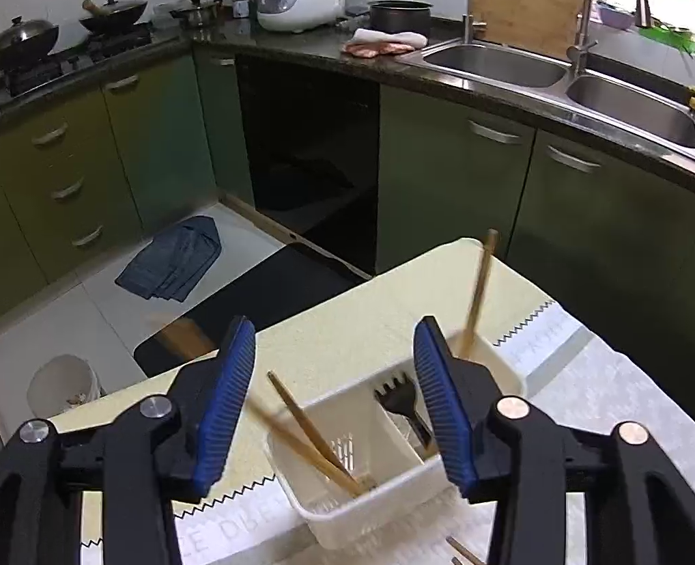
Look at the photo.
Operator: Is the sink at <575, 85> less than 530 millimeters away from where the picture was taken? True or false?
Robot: False.
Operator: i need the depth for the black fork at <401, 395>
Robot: 258 millimeters.
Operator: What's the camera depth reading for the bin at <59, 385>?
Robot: 987 millimeters.
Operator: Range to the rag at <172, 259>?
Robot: 1598 millimeters.
